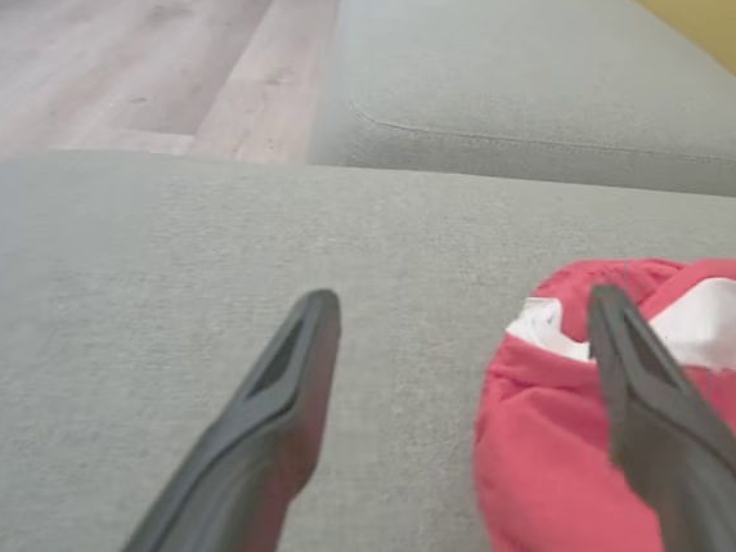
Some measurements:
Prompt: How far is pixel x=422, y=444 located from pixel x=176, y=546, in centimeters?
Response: 18.1 centimeters

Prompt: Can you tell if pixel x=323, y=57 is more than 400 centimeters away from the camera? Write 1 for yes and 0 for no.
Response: 0

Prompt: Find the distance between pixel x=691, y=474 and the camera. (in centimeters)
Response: 6.7 centimeters

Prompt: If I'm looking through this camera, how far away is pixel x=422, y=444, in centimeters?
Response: 23.8 centimeters

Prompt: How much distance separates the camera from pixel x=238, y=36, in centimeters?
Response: 178.4 centimeters

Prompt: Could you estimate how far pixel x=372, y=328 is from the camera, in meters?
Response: 0.287 meters

